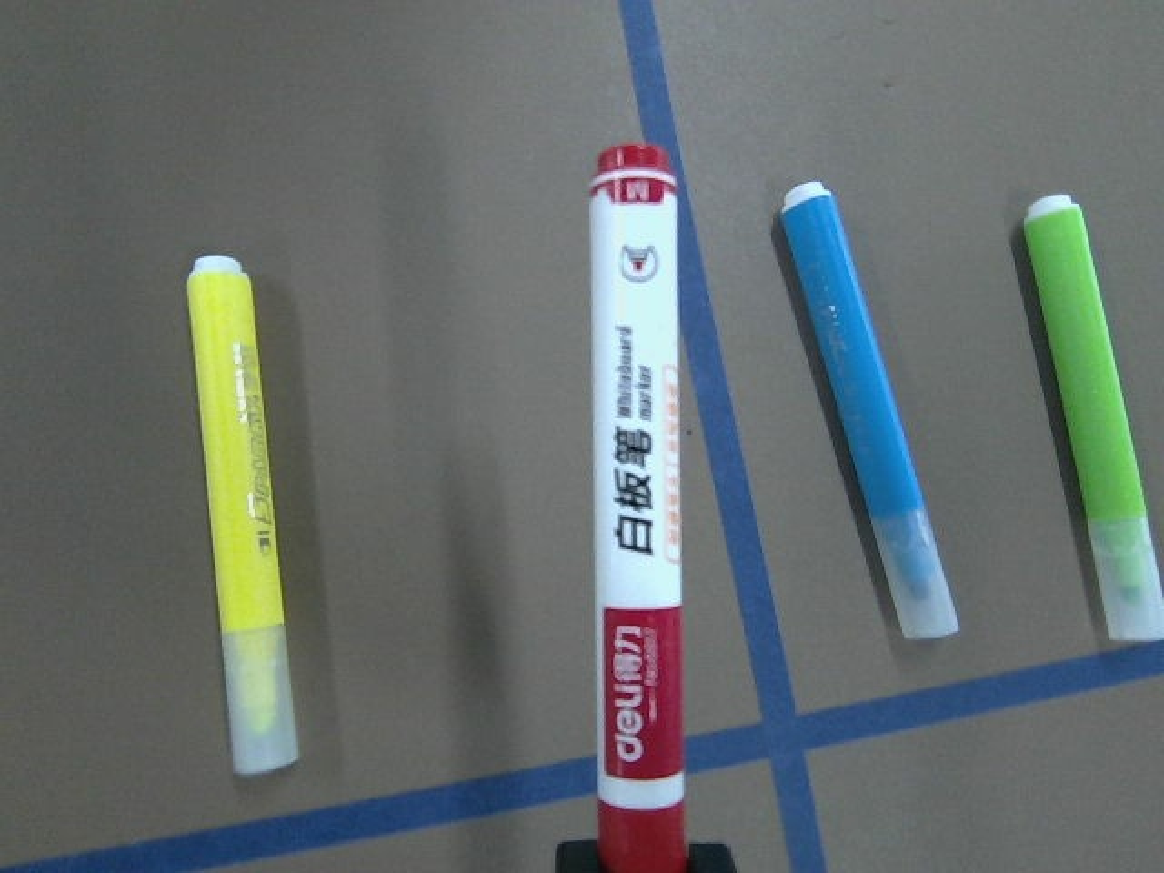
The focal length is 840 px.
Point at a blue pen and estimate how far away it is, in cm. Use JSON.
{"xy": [810, 217], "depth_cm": 23.9}
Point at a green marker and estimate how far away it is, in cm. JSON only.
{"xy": [1057, 231], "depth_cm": 24.7}
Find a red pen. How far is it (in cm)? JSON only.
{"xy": [632, 190], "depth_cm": 13.9}
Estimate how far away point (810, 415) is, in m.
0.245
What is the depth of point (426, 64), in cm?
24.5
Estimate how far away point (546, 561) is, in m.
0.233
